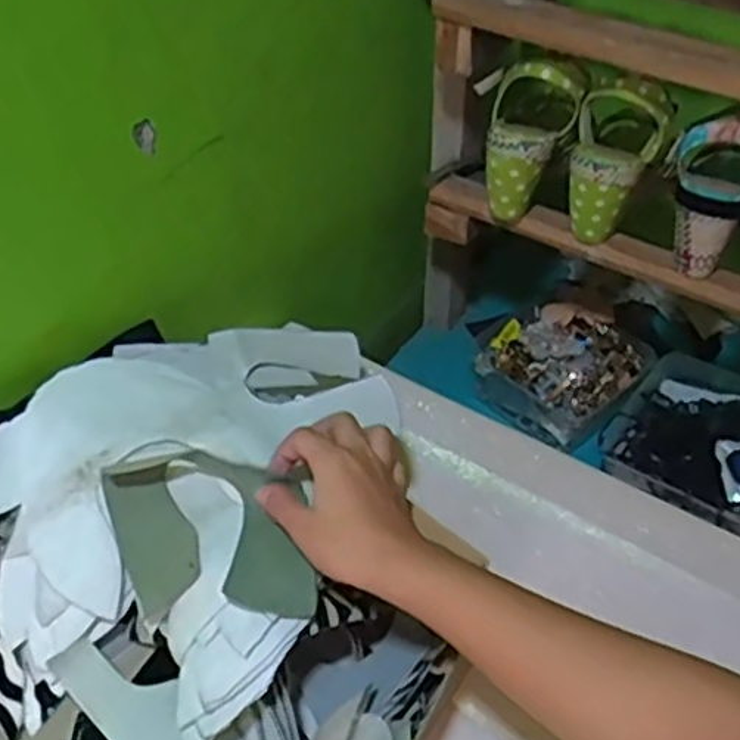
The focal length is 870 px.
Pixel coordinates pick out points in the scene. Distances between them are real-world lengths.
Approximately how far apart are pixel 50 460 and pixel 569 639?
0.35 meters

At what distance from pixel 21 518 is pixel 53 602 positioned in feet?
0.20

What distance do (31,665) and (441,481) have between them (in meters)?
0.35

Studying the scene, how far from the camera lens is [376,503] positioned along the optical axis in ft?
1.62

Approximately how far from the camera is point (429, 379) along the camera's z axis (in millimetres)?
1021

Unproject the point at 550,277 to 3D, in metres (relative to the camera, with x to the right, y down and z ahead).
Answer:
(0.245, -0.125, 1.167)

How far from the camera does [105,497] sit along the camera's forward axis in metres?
0.56

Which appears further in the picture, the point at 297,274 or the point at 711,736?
the point at 297,274

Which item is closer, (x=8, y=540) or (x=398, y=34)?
(x=8, y=540)

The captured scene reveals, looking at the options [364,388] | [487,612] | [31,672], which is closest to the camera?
[487,612]

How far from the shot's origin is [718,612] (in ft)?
2.19

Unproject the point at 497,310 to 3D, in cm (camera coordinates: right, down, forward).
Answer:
(16.5, -7.7, 111.9)

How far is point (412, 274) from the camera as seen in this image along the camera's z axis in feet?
3.40

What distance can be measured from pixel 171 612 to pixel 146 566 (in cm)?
3.5

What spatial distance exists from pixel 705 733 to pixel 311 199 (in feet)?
1.97

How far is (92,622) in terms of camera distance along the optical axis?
544mm

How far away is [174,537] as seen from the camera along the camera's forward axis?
53.9 centimetres

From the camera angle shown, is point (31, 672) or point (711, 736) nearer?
point (711, 736)

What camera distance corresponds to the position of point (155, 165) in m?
0.65

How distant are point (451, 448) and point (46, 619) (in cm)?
35.9

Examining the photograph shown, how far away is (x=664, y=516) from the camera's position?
2.327 ft

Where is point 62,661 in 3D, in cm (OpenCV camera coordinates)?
(-18.0, 17.1, 52.3)

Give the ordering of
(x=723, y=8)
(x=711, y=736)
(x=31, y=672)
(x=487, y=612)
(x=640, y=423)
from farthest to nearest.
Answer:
1. (x=640, y=423)
2. (x=723, y=8)
3. (x=31, y=672)
4. (x=487, y=612)
5. (x=711, y=736)
